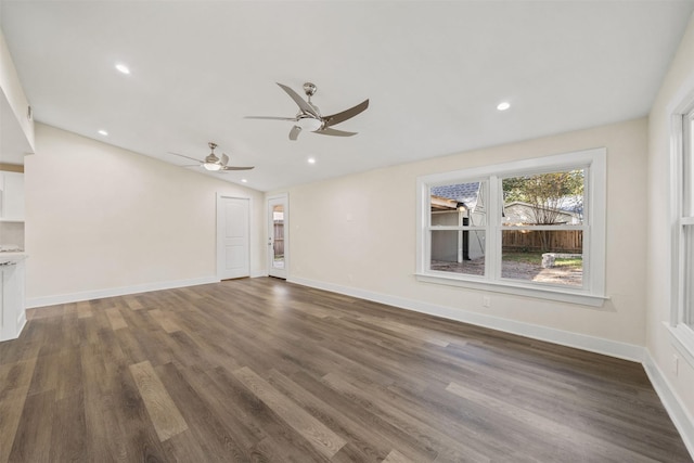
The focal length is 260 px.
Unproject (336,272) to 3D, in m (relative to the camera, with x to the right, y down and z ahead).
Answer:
(-0.21, 0.83, 5.36)

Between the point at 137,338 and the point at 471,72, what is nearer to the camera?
the point at 471,72

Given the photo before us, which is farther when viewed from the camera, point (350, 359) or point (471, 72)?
point (350, 359)

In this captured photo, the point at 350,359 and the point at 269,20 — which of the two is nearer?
the point at 269,20

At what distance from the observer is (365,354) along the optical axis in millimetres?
2678

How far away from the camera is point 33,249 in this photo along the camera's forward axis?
14.1 ft

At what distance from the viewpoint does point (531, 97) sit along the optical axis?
2328mm

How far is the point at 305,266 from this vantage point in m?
6.07

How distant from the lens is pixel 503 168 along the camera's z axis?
3.27 metres

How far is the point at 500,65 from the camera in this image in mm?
2002

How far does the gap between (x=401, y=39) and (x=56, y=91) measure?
13.9 ft

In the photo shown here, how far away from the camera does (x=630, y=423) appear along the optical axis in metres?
1.72

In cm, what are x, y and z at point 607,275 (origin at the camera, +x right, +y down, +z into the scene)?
(260, 44, 264)

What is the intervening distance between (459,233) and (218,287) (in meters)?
4.97

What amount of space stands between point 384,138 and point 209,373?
126 inches

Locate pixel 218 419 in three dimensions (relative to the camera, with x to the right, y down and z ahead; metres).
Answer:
(-0.85, 1.24, 1.75)

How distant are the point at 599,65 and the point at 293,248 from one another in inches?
223

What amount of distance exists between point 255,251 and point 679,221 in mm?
7234

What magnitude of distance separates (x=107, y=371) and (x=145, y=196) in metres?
4.13

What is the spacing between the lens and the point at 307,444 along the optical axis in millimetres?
1553

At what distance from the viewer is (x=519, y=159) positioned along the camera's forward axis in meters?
3.15

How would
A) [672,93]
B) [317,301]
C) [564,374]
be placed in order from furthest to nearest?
[317,301]
[564,374]
[672,93]

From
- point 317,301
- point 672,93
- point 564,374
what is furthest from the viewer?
point 317,301
